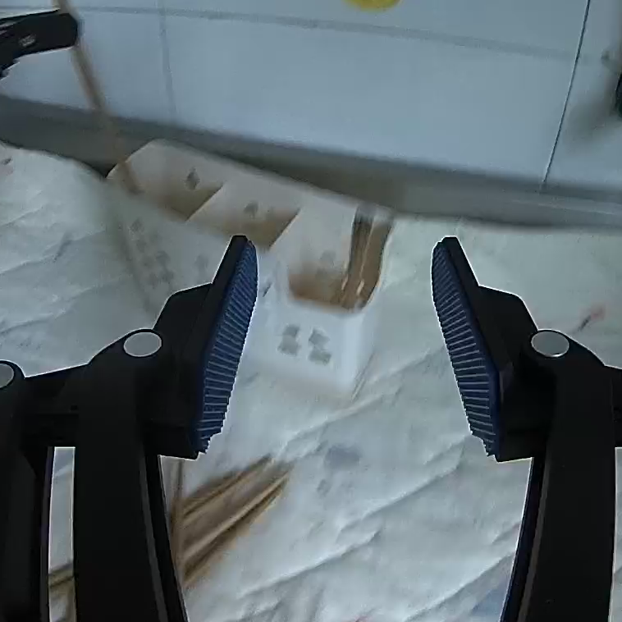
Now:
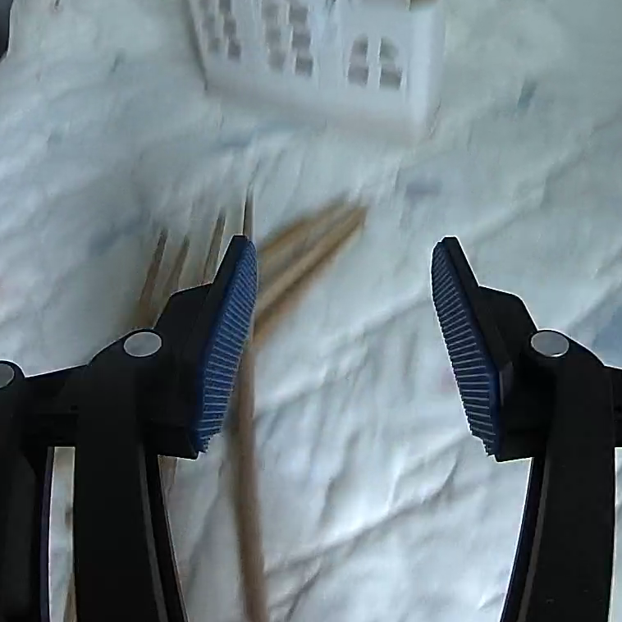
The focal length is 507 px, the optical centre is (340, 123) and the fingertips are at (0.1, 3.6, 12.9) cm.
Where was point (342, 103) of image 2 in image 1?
[273, 361]
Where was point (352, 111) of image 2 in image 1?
[283, 369]
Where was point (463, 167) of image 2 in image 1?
[385, 432]
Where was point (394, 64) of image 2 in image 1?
[323, 348]
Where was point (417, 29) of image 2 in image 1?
[347, 328]
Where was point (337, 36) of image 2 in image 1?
[270, 317]
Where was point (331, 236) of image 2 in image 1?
[255, 497]
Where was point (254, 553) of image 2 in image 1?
out of view
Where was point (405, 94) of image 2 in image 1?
[334, 369]
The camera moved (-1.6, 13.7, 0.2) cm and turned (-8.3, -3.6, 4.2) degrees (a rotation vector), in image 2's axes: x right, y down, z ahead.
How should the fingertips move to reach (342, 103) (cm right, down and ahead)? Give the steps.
Match in image 1: (273, 361)
Lens distortion: too large to triangulate
Depth by eye ≈ 35.1 cm
Right of the camera = (x - centre x) * depth / focal length = (342 - 340) * 35.1 / 507 = 0.1 cm
Down from the camera = (y - centre y) * depth / focal length = (103 - 123) * 35.1 / 507 = -1.4 cm
From the fingertips = (right, down, depth) - fingertips = (0.1, -1.4, 35.1) - (0.1, 3.6, 12.9) = (0.0, -5.0, 22.2) cm
Would closing now pinch that exact spot? no
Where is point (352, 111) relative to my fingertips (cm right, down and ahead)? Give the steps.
Match in image 1: (283, 369)
Lens distortion: too large to triangulate
Depth by eye ≈ 35.2 cm
Right of the camera = (x - centre x) * depth / focal length = (352 - 340) * 35.2 / 507 = 0.8 cm
Down from the camera = (y - centre y) * depth / focal length = (111 - 123) * 35.2 / 507 = -0.8 cm
From the fingertips = (right, down, depth) - fingertips = (0.8, -0.8, 35.2) - (0.1, 3.6, 12.9) = (0.7, -4.4, 22.3) cm
Would closing now pinch that exact spot? no
